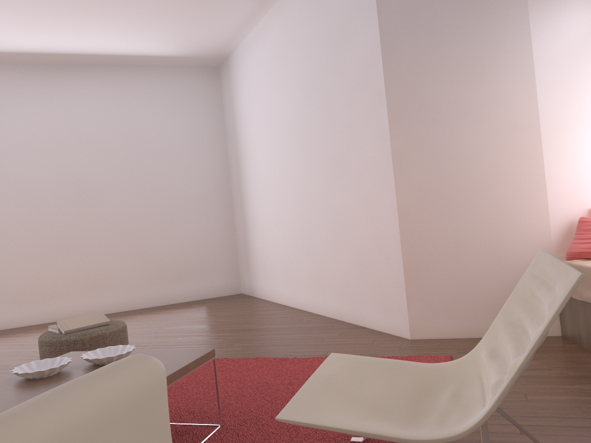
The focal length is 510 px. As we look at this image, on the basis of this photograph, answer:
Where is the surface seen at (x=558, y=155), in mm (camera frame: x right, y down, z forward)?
(1773, -445, 3445)

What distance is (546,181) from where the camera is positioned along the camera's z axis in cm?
345

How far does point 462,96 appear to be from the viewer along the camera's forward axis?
142 inches

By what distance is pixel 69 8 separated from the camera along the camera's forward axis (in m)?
5.00

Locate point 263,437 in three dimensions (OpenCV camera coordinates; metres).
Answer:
(-0.14, 0.96, 2.27)

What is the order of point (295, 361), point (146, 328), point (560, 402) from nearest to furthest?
point (560, 402) → point (295, 361) → point (146, 328)

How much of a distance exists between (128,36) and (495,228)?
4.53 meters

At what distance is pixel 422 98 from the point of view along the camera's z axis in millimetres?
3686

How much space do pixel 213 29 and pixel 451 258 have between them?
3911 millimetres

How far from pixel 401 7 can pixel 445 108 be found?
2.65ft

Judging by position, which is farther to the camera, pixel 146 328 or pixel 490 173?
pixel 146 328

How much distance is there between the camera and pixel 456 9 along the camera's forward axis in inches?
141

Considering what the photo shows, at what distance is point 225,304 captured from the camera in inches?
252

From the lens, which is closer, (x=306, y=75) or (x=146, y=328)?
(x=306, y=75)

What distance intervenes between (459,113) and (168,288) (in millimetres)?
4703

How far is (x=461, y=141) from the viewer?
142 inches

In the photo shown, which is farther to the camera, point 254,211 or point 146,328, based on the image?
point 254,211

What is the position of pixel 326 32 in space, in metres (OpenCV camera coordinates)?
(0.27, -1.65, 4.46)

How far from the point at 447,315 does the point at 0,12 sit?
16.1 feet

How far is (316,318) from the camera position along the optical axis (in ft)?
16.1

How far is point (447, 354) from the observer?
10.8 feet

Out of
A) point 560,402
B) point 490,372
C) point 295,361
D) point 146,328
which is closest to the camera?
point 490,372

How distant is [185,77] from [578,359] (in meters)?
5.95
